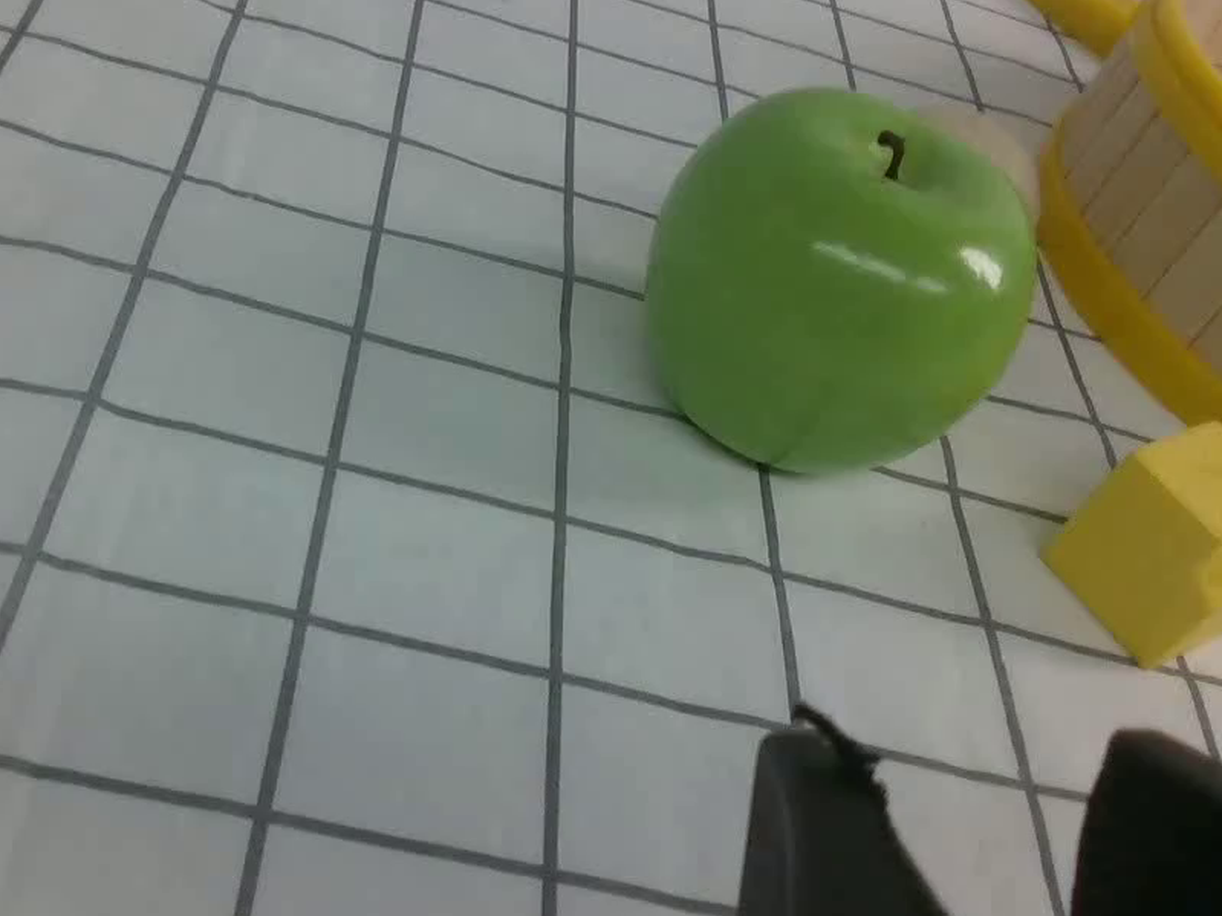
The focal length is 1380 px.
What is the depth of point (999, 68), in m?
0.490
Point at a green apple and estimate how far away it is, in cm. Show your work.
Position in the image: (838, 276)
Opposite edges: (737, 452), (925, 124)
Span in pixels = √((925 − 737)² + (452 − 124)²) = 378 px
True span ≈ 7.7 cm
Distance from the camera = focal length × true span / span in pixels = 1380 × 7.7 / 378 = 28.1 cm
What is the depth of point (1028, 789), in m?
0.265
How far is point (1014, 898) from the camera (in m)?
0.247
